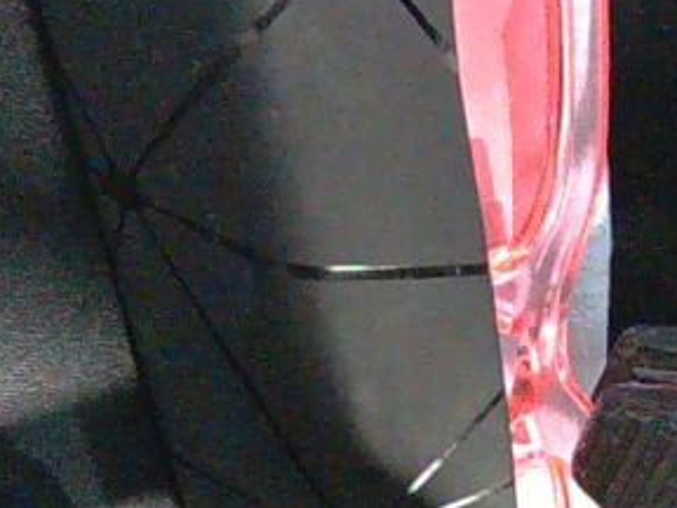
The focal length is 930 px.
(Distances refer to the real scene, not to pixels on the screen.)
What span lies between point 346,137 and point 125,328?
1.37 inches

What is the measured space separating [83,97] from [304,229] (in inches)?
0.95

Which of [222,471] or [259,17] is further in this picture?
[222,471]

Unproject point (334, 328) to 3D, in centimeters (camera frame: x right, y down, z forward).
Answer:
(0.0, 0.6, 7.8)

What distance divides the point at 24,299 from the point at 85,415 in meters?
0.014

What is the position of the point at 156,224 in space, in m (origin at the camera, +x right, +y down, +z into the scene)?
(-0.016, -0.003, 0.083)

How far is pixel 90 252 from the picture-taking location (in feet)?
0.297

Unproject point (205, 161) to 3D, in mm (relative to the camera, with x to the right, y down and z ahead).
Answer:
(-11, -7, 76)

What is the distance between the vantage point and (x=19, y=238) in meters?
0.085

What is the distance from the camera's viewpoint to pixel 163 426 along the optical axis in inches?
3.86

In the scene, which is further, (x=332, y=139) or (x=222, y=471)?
(x=222, y=471)

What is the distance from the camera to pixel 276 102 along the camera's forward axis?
0.234 feet

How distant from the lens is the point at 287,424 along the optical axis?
84mm

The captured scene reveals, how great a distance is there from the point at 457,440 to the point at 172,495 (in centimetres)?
3.5

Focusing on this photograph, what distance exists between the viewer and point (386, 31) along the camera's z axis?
7.3 cm

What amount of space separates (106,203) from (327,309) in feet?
0.080

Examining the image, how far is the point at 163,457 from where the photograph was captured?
0.332 ft

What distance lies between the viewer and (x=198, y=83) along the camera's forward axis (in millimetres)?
73

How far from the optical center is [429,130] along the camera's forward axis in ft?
0.252

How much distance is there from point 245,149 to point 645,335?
2.50 inches
